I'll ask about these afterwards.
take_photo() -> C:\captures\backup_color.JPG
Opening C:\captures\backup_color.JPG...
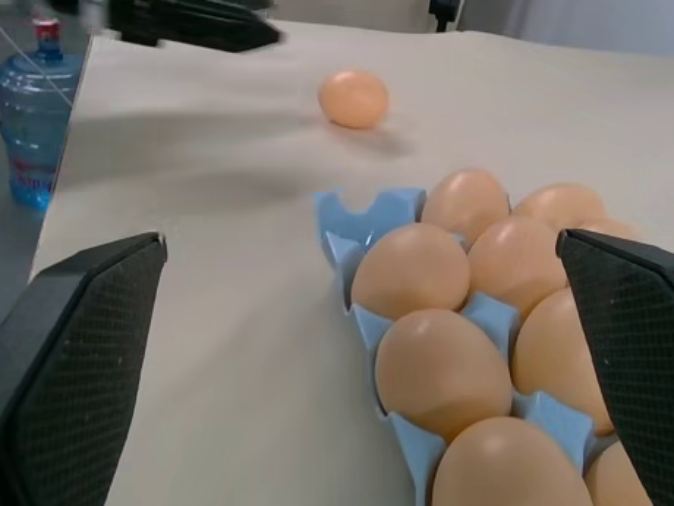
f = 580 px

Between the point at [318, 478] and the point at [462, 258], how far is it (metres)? About 0.098 meters.
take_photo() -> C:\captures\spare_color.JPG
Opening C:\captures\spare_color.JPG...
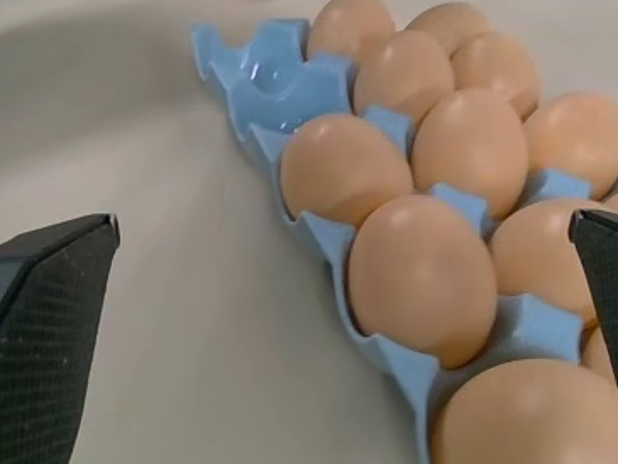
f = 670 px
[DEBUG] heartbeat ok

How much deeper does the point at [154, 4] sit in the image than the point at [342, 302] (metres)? The point at [154, 4] is 0.169 meters farther back.
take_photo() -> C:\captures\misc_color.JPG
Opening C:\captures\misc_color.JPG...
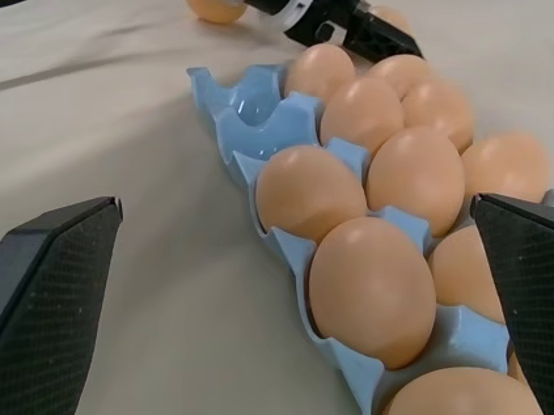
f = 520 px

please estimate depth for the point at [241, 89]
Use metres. I'd estimate 0.291 meters.
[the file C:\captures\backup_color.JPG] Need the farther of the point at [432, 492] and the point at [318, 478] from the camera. the point at [318, 478]
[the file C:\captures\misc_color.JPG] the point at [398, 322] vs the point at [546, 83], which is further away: Farther: the point at [546, 83]
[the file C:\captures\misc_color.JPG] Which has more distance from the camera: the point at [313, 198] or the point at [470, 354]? The point at [313, 198] is the farther one.
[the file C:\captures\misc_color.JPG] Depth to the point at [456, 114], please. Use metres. 0.273 meters or so.
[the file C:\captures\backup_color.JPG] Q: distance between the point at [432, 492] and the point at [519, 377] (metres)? Approximately 0.059 meters.
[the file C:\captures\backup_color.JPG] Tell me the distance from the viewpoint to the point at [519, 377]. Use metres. 0.205 meters or so.
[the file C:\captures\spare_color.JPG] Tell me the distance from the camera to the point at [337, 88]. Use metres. Maybe 0.273 meters.
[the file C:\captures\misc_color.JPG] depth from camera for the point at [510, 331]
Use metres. 0.092 meters.
